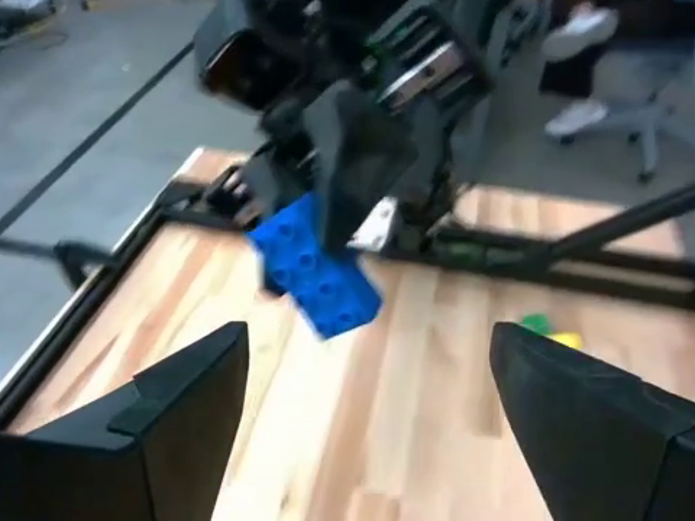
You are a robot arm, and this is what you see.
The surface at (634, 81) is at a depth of 216.7 centimeters.
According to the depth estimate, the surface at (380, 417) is 48.1 centimeters from the camera.
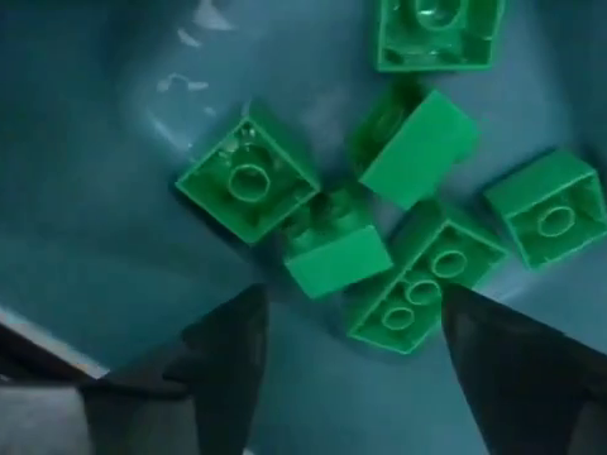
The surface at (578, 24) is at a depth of 12.1 centimeters.
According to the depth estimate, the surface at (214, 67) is 13.5 centimeters from the camera.
